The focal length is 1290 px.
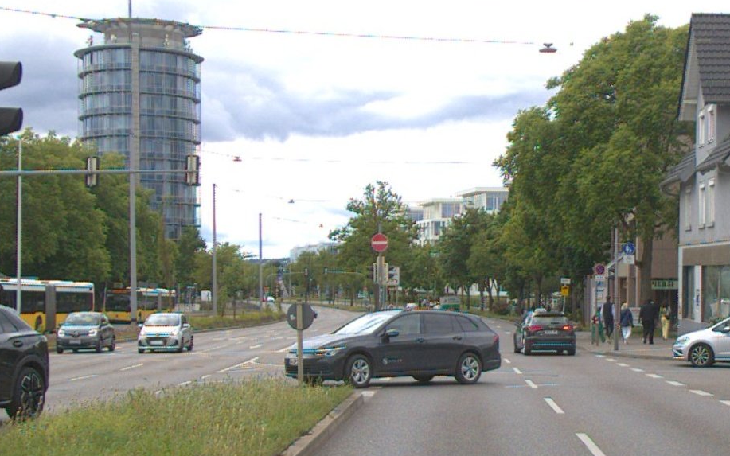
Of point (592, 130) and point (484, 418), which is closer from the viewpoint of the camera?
point (484, 418)

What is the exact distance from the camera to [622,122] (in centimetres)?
6230

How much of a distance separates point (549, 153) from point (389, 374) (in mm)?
41089

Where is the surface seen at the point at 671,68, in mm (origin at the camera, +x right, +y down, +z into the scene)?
(14325, -7162, 59558)

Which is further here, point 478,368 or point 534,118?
point 534,118

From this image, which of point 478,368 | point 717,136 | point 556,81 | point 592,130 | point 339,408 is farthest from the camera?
point 556,81

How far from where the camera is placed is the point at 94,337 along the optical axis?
50806 millimetres

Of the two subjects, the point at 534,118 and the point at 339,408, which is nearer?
the point at 339,408

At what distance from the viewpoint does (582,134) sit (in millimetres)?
60331

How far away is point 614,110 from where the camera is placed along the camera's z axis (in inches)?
2354

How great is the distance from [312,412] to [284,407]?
51 cm

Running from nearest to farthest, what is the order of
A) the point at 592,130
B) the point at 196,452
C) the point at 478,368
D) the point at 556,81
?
the point at 196,452
the point at 478,368
the point at 592,130
the point at 556,81

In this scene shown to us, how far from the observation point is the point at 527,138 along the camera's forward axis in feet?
205

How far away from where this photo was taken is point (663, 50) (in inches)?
2395

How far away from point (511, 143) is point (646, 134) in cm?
749

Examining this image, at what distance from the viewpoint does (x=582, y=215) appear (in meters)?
60.0

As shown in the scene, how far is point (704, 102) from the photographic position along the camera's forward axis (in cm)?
4577

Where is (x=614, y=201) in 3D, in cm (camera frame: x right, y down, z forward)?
(1134, -116, 5801)

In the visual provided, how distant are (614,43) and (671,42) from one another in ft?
9.29

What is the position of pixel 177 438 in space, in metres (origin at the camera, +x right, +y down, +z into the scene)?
(-1.70, 1.83, 11.83)

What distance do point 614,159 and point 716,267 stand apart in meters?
11.5

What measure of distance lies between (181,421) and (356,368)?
36.8 ft

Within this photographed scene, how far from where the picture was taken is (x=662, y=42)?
61610 millimetres
